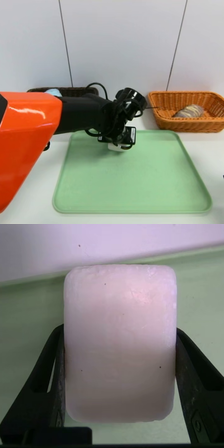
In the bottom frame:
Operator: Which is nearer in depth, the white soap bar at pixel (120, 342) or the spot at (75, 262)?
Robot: white soap bar at pixel (120, 342)
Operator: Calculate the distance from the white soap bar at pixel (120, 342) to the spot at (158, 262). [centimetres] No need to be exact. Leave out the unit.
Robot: 7
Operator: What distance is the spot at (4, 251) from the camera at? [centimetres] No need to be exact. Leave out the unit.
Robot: 13
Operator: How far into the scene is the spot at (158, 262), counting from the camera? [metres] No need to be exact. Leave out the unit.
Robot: 0.14
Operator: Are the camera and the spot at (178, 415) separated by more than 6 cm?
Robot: yep
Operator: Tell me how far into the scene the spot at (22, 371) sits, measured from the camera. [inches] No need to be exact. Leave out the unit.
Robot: 5
